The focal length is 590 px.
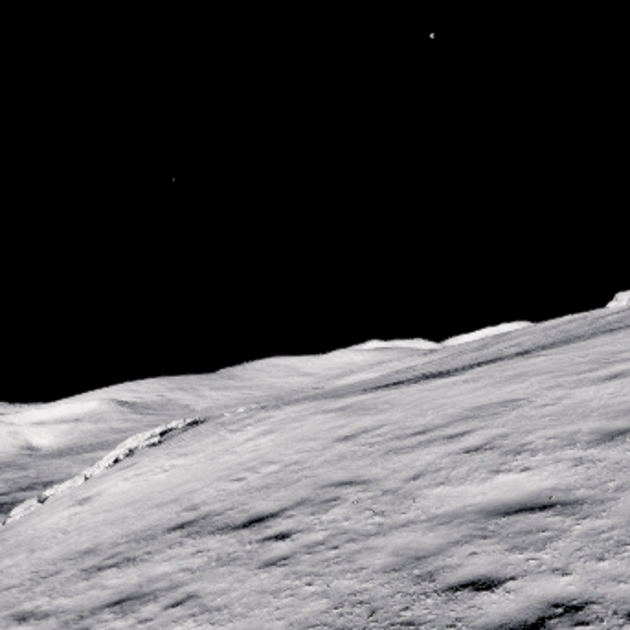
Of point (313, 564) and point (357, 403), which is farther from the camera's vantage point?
point (357, 403)

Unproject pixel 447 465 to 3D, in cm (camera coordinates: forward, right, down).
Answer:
(944, 218, 255)

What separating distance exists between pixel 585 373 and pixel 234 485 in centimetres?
818

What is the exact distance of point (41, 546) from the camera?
45.2 ft

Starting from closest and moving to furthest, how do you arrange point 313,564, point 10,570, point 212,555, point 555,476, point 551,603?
point 551,603 → point 313,564 → point 555,476 → point 212,555 → point 10,570

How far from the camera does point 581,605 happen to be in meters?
4.33

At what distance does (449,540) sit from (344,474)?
171 inches

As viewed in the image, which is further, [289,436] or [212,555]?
[289,436]

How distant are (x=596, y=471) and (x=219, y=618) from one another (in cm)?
506

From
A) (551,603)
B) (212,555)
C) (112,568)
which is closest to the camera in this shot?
(551,603)

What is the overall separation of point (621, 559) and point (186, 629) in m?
4.51

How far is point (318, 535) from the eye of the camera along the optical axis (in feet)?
26.9

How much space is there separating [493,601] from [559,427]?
5519mm

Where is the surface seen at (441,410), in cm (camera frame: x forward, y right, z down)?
(1324, 289, 229)

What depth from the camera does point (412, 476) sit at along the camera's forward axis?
9431 millimetres

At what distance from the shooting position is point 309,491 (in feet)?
34.1

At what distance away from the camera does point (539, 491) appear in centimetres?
735

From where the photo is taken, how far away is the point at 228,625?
5901mm

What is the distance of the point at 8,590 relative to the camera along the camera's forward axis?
10.8 m

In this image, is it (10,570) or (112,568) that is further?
(10,570)

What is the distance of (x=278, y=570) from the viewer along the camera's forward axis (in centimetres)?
722

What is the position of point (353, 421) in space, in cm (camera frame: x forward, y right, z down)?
(1446, 96, 278)

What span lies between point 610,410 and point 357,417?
20.9 ft
